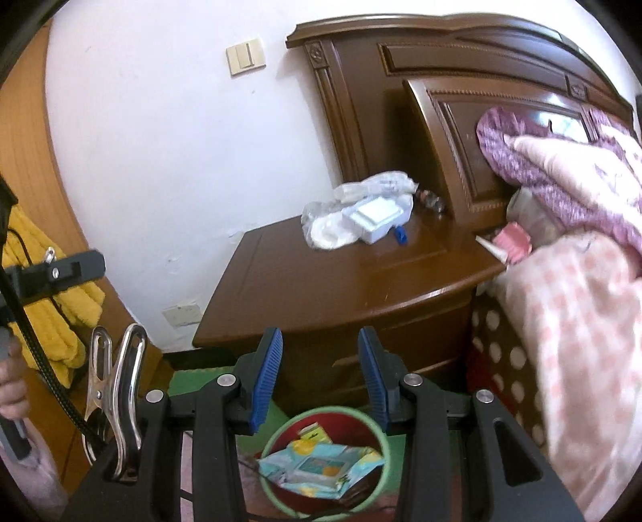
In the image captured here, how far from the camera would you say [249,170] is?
0.58 metres

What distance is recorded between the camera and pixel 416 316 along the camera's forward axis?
0.34 meters

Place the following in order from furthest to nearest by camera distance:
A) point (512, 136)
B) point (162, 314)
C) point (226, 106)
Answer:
point (162, 314) > point (226, 106) > point (512, 136)

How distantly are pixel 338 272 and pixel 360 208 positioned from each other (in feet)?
0.44

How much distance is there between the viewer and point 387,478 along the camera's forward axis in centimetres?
30.0

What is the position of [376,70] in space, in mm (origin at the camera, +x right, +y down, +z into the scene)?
(131, -460, 429)

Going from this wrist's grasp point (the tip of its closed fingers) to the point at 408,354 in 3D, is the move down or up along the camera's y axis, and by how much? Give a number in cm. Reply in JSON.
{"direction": "down", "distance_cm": 11.0}

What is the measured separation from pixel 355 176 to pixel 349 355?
0.41 meters

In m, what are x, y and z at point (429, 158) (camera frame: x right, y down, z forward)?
(0.223, -0.226, 0.438)

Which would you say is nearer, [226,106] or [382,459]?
[382,459]

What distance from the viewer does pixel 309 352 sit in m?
0.36

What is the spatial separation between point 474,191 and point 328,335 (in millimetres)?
397

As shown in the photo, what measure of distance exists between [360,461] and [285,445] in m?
0.19

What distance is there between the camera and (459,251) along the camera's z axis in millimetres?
324

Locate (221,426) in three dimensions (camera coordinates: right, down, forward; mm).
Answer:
(-27, 43, 55)

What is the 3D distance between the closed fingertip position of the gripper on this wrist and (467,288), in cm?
23.7

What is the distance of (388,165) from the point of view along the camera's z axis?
0.56 metres

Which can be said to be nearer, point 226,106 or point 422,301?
point 422,301

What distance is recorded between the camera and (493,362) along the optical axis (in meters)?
0.30

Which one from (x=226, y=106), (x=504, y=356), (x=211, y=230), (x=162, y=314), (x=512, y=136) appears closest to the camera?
(x=504, y=356)

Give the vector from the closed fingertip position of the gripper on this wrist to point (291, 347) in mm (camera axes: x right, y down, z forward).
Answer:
(-43, 78, 224)

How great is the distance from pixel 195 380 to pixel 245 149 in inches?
37.98

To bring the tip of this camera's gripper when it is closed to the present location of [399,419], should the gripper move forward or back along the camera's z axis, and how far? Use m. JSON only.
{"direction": "back", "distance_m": 0.068}

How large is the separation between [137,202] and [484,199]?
91.2 centimetres

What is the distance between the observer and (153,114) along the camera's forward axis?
46.0 centimetres

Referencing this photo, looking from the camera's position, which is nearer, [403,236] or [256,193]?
[403,236]

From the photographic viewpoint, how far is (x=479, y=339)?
0.35 meters
